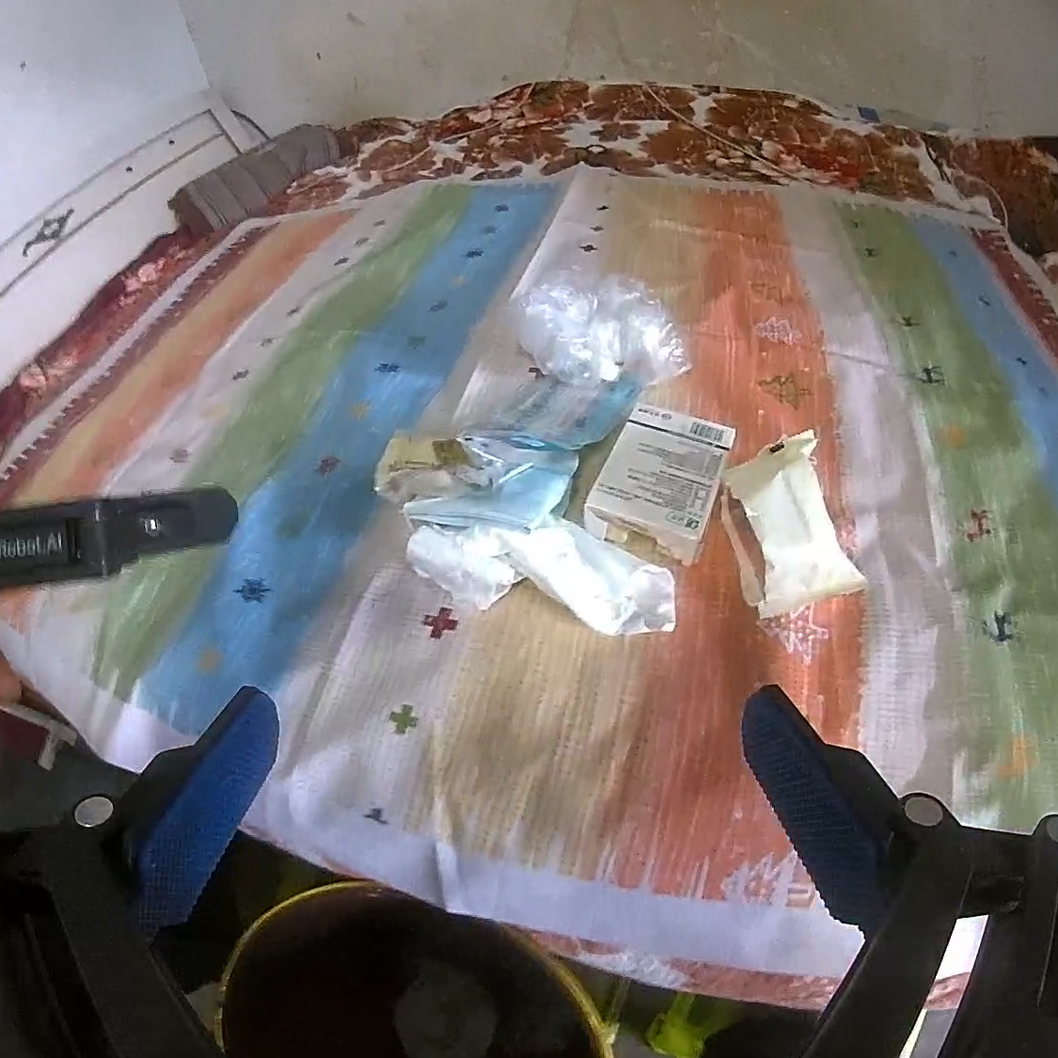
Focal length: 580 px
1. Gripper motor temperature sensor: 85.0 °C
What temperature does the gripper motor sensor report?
85.0 °C
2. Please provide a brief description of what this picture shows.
The picture shows a gripper with two blue-padded jaws facing a bed with a striped cover, on which a small printed box and several crumpled wrappers and plastic pieces are lying, with a dark round container below.
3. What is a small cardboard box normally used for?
It is normally used to package and protect a product.
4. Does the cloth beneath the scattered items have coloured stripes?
Yes, it does.
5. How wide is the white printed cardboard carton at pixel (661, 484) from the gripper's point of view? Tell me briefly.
Around 7.1 cm across.
